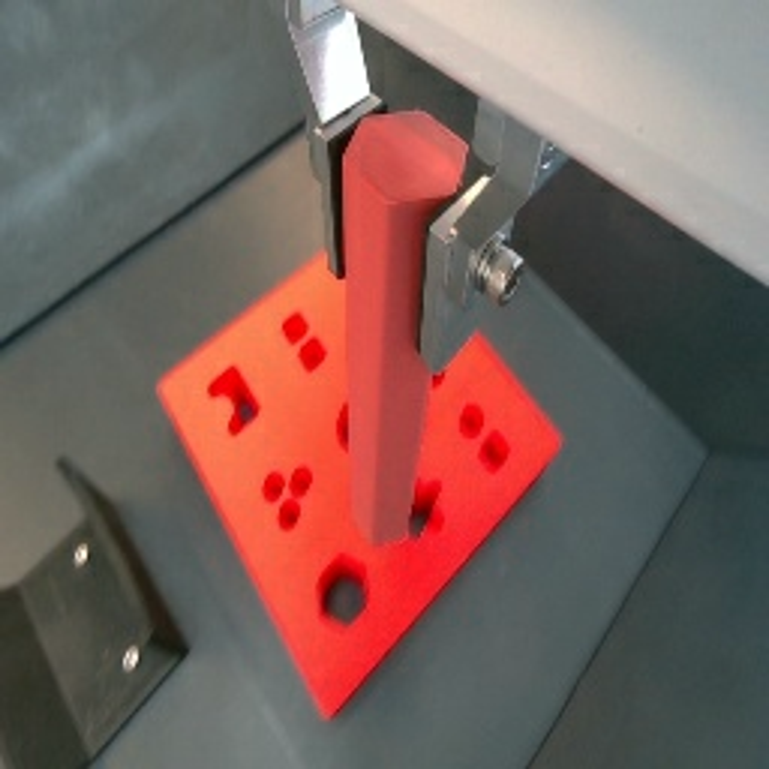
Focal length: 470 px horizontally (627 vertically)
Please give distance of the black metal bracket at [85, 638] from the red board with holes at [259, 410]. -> About 17.8 centimeters
